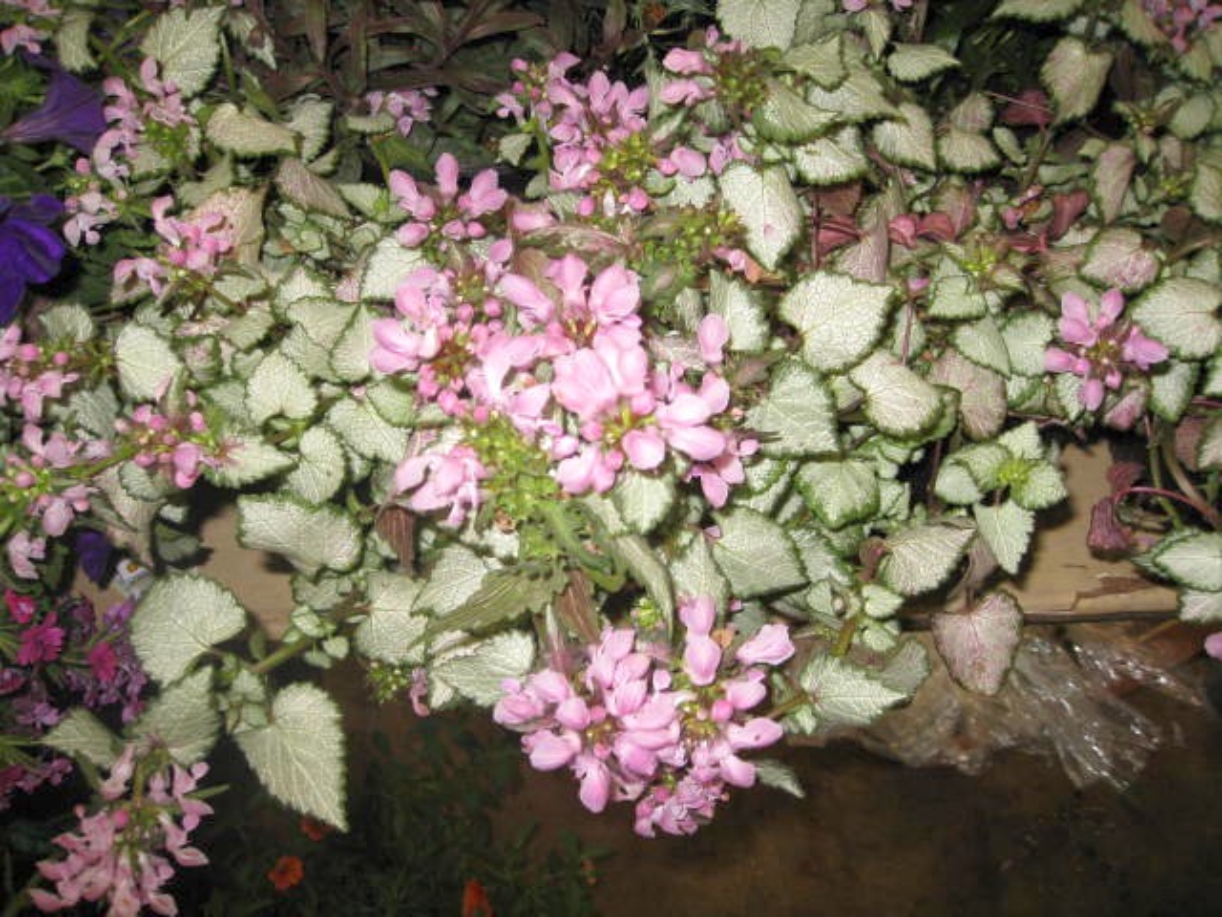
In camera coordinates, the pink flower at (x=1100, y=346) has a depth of 338mm.
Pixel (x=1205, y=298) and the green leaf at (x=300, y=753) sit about 329mm from each other.
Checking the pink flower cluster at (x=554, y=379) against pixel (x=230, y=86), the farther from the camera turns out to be pixel (x=230, y=86).
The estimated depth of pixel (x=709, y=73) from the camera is 327mm.
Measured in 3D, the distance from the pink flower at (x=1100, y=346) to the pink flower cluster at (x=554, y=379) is 192mm.
